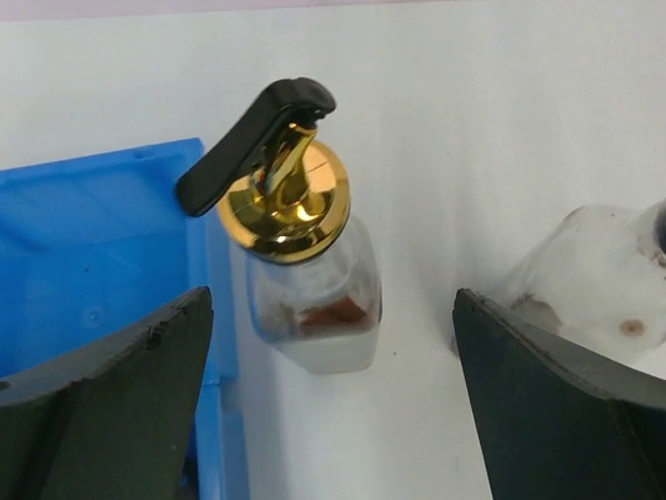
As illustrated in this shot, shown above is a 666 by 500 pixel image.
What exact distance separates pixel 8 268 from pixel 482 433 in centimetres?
41.1

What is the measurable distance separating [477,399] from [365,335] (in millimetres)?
88

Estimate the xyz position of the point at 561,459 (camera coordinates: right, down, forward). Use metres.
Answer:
(0.037, 0.034, 0.078)

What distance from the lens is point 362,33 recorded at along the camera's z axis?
1.490ft

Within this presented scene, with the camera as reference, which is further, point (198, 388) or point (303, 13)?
point (303, 13)

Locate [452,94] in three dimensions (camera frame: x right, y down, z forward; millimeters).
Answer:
(106, -137, 428)

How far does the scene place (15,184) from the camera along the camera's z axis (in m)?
0.31

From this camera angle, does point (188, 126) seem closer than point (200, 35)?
Yes

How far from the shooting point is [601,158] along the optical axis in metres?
0.40

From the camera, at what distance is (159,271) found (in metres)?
0.39

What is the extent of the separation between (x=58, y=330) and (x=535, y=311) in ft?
1.14

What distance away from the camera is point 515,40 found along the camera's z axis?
17.38 inches

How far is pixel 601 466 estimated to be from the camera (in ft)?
0.22

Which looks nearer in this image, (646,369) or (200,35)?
(646,369)

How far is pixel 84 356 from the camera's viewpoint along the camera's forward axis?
3.66 inches

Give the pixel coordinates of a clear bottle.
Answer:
[305,279]

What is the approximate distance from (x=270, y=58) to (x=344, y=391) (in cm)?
30.4

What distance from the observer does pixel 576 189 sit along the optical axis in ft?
1.29
